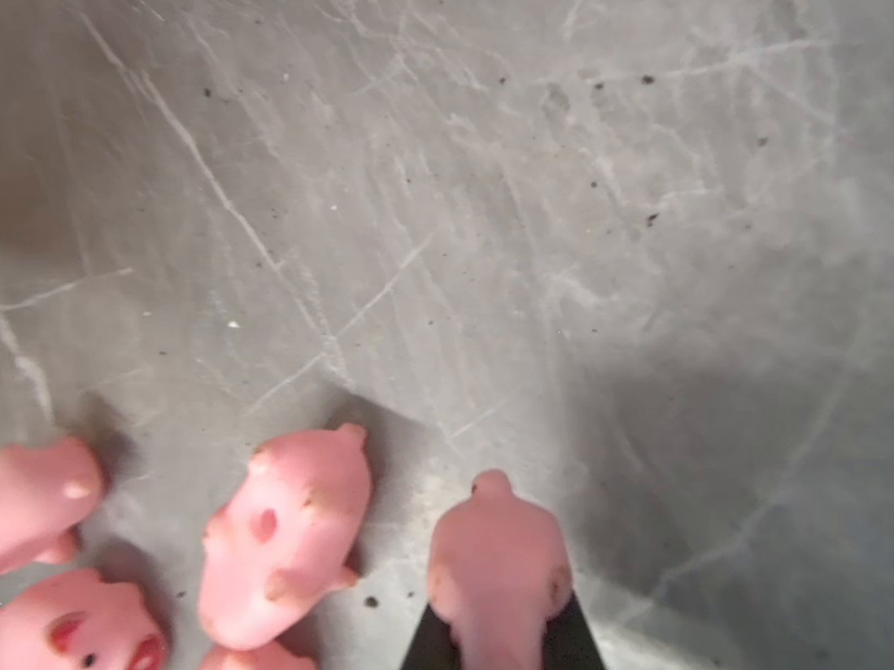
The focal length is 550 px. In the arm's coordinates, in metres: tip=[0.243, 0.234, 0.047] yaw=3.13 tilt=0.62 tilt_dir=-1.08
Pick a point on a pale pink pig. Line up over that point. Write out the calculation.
Pale pink pig: at (496, 563)
Going straight down, the gripper lands at: (543, 520)
Gap right in the picture ~ 0.006 m, ignoring height (the point only appears left of the landing spot because of the viewpoint)
Gap up in the picture ~ 0.011 m, ignoring height (the point only appears below the landing spot because of the viewpoint)
Picture right, in the arm's axes = (cos(yaw), sin(yaw)) = (cos(3.13), sin(3.13)) = (-1.000, 0.012)
Picture up, in the arm's axes = (-sin(yaw), cos(yaw)) = (-0.012, -1.000)
Move = gap right * picture right + gap up * picture up = 0.006 * (-1.000, 0.012) + 0.011 * (-0.012, -1.000) = (-0.006, -0.011) m
New position = tip + move = (0.243, 0.234) + (-0.006, -0.011) = (0.237, 0.223) m
Length of the move = sqrt((-0.006)**2 + (-0.011)**2) = 0.013 m
Lined up to begin with (within 0.02 m)? 0.013 < 0.02, so yes
